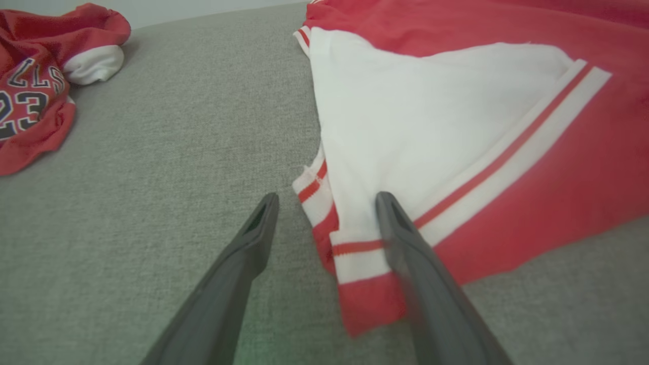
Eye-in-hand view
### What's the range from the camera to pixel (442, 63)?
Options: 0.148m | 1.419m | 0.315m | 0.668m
0.148m

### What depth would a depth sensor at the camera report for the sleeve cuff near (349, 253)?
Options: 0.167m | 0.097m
0.097m

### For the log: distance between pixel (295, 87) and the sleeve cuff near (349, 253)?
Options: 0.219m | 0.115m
0.115m

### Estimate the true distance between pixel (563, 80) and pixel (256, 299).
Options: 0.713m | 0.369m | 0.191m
0.191m

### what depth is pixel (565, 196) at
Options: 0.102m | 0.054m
0.102m

